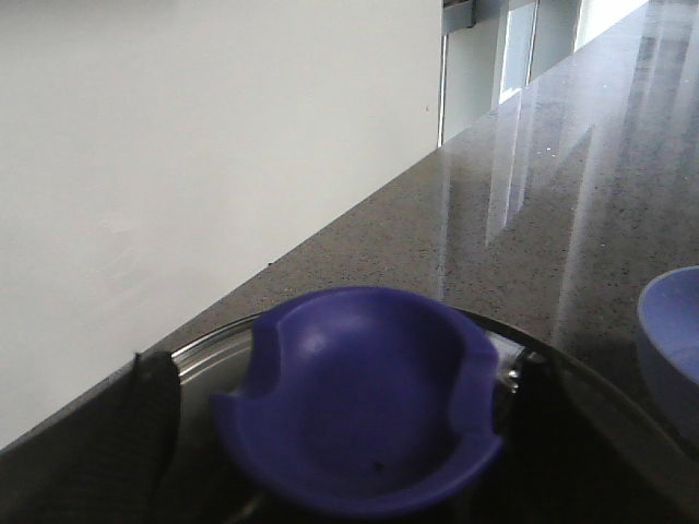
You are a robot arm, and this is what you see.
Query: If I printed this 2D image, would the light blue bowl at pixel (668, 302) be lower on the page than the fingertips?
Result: no
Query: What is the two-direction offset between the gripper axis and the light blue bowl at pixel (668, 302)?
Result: 0.216 m right, then 0.094 m down
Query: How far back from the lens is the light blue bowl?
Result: 0.362 m
